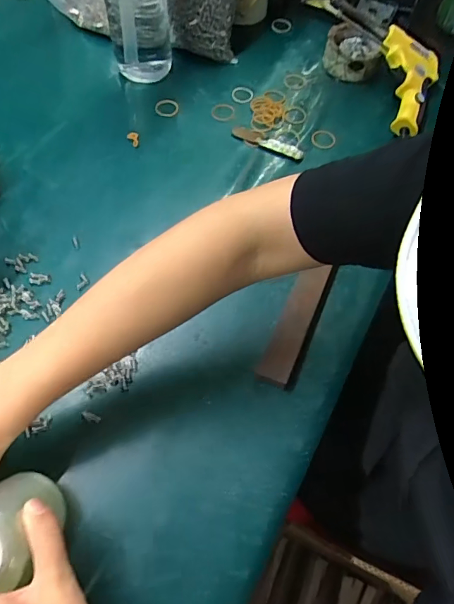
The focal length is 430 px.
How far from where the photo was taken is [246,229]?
0.291 metres

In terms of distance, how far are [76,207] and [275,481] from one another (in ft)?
1.226

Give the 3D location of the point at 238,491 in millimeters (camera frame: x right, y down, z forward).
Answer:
(10, 159, 362)

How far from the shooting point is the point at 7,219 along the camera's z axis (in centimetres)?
49.8

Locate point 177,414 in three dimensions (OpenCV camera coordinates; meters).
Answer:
(-0.045, 0.103, 0.393)

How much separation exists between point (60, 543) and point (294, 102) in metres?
0.580

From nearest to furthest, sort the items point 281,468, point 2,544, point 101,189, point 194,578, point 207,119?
point 2,544, point 194,578, point 281,468, point 101,189, point 207,119

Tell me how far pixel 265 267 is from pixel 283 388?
14.2cm

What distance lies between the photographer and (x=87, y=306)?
0.999 ft

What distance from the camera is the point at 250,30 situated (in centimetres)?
68.7

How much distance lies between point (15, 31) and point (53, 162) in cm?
27.5

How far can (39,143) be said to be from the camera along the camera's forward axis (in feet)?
1.842

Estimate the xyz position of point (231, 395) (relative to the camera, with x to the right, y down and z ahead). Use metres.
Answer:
(0.004, 0.088, 0.404)

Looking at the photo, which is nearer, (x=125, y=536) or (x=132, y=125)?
(x=125, y=536)

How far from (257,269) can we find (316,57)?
504mm

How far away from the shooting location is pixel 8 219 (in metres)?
0.498

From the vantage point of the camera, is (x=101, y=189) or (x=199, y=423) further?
(x=101, y=189)

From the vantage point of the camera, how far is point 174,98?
0.599m

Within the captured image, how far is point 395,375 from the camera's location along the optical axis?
0.515 meters

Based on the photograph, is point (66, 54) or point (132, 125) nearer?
point (132, 125)

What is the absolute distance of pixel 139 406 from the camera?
397 millimetres

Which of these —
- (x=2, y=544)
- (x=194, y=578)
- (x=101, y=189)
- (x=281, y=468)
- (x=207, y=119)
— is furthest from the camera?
(x=207, y=119)

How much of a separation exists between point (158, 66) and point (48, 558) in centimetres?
62.1
